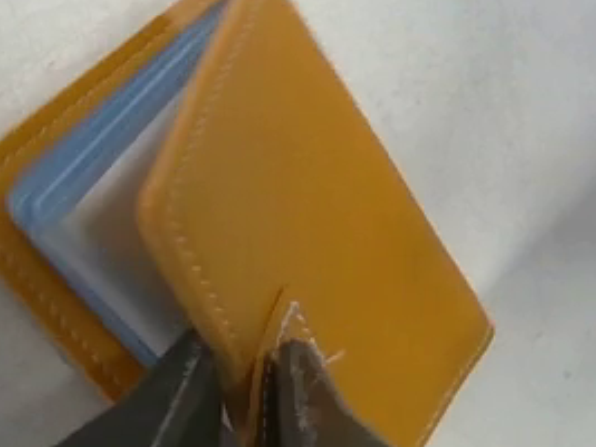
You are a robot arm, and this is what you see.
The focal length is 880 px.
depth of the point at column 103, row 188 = 6.2 inches
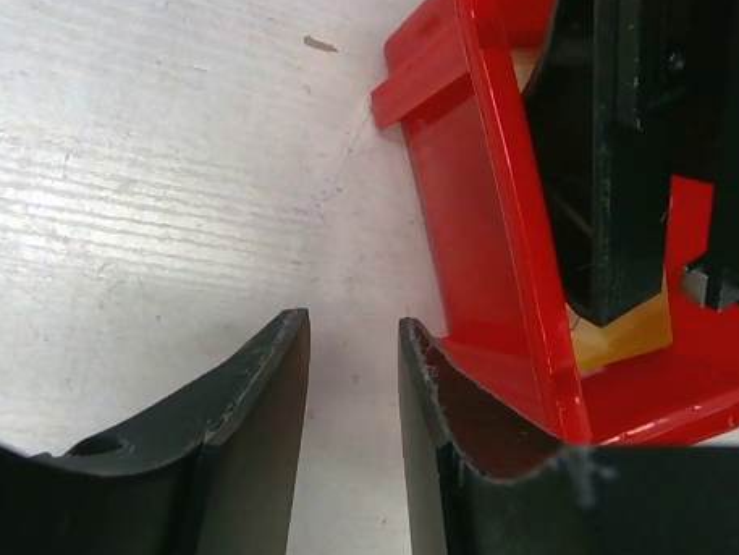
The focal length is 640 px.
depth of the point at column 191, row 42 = 8.2 inches
